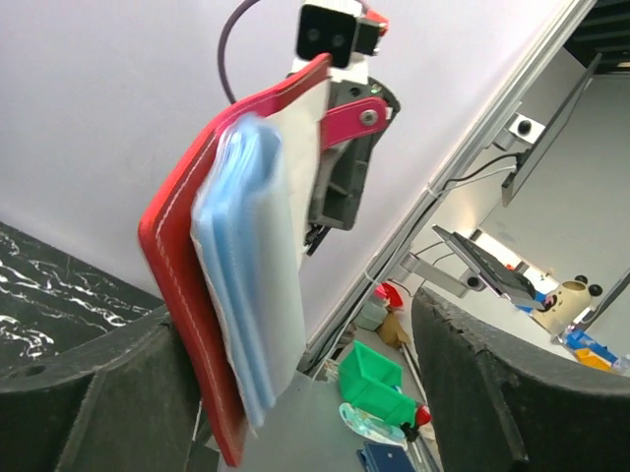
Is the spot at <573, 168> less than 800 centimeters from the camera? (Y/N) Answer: Y
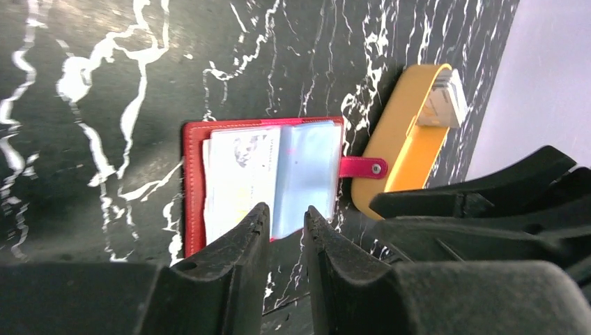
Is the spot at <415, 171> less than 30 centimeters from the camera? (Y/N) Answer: N
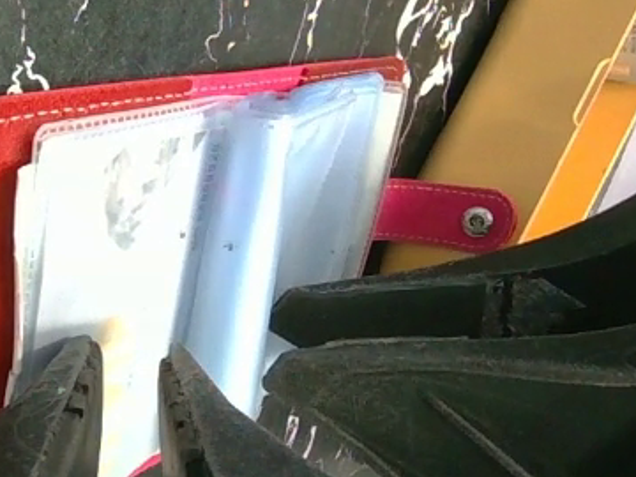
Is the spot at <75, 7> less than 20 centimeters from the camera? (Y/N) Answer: Y
